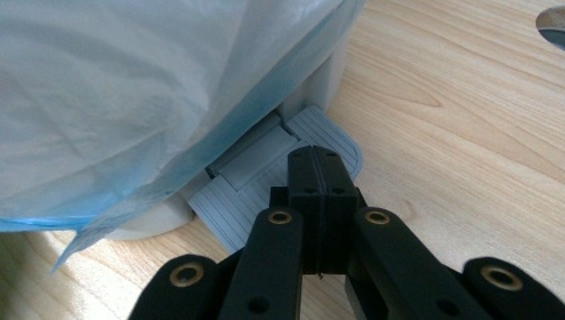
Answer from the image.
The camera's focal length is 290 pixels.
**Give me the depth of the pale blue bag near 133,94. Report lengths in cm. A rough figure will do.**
The pale blue bag near 133,94 sits about 4cm away.

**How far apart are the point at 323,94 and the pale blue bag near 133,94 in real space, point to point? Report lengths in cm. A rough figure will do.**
8cm or so.

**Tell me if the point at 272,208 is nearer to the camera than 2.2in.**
No

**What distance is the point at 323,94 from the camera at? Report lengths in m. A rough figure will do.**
0.11m from the camera.

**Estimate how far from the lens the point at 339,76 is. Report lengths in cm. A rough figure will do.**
Somewhere near 13cm.

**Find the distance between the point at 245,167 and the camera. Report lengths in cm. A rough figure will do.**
Close to 10cm.

